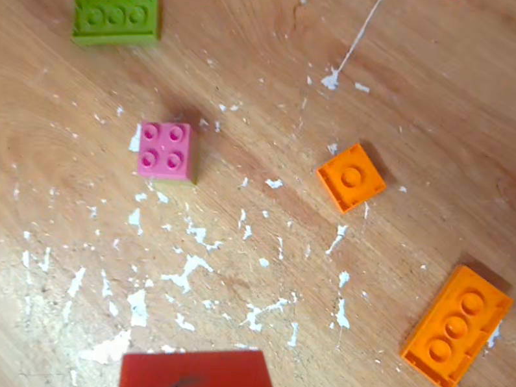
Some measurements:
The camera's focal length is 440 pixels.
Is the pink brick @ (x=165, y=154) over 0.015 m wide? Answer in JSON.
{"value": true}
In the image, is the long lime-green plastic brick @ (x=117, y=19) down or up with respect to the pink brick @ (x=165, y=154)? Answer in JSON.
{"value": "up"}
